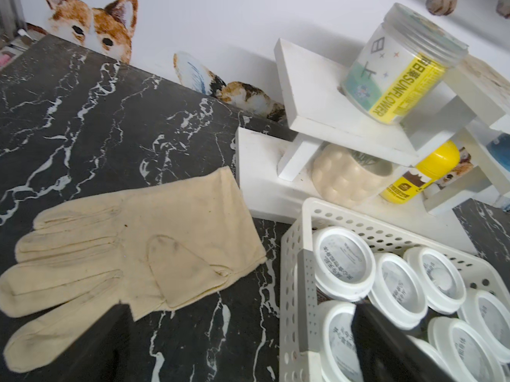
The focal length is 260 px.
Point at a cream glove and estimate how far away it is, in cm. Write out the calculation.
Position in the image: (140, 251)
Edges: (89, 196), (140, 318)
Span in the image = √((140 - 89)² + (318 - 196)²) = 132 px
True span ≈ 12.5 cm
Distance = focal length × true span / span in the image = 260 × 12.5 / 132 = 24.6 cm
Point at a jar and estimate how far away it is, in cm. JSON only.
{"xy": [398, 68], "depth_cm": 24.7}
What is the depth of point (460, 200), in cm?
43.0
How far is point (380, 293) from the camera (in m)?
0.26
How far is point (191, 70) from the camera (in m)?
0.46
